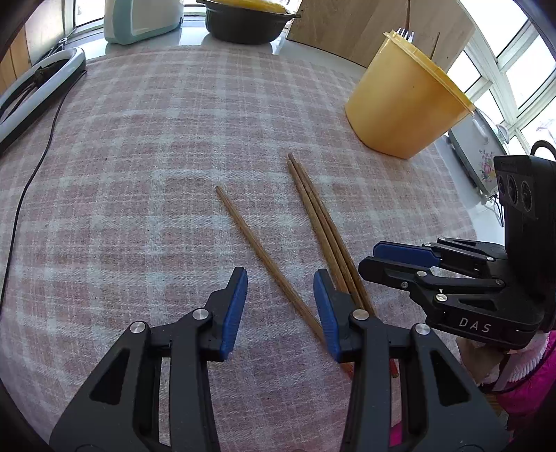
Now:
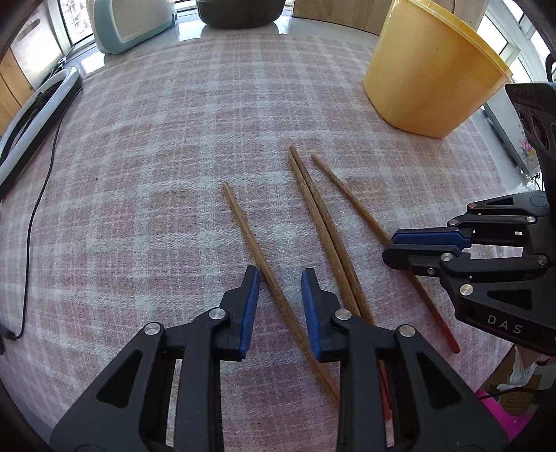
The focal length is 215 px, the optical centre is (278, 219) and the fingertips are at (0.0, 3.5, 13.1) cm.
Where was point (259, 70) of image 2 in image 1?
[260, 86]
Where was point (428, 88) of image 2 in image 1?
[400, 118]
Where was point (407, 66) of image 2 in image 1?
[385, 99]
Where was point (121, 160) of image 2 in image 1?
[133, 145]
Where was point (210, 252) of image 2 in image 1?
[223, 233]
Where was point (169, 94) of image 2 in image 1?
[180, 93]
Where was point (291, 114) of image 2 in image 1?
[287, 128]
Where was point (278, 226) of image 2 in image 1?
[280, 216]
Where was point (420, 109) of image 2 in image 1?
[392, 134]
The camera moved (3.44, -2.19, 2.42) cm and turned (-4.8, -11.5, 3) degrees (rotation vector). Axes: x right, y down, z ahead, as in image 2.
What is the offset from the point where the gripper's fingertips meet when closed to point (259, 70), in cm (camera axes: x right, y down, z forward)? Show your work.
Same point in image 1: (260, 86)
Lens distortion: noticeable, but triangulation still works here
Corrected for the turn = (260, 86) rotated by (4.8, 11.5, -3) degrees = (296, 60)
Shift in x = 296 − 259 = 37 px
Pixels from centre = 296 − 278 = 18 px
Depth = (focal length × move right − pixels from centre × move ahead) ÷ shift = (215 × 3.44 − 18 × 2.42) ÷ 37 = (739.6 − 43.56) ÷ 37 = 696.04 ÷ 37 = 18.8 cm
Right of the camera ≈ -2.0 cm
Down from the camera ≈ -16.0 cm
Offset = (right, down, depth) − fingertips = (-2.0, -16.0, 18.8) − (0.0, 3.5, 13.1) = (-2.0, -19.5, 5.7) cm
Between the fingers? no
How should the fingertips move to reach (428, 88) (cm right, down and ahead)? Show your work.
Same point in image 1: (400, 118)
Lens distortion: too large to triangulate
Estimated depth ≈ 12.6 cm
Right of the camera ≈ 13.2 cm
Down from the camera ≈ -11.5 cm
Offset = (right, down, depth) − fingertips = (13.2, -11.5, 12.6) − (0.0, 3.5, 13.1) = (13.2, -15.0, -0.5) cm
Between the fingers? no
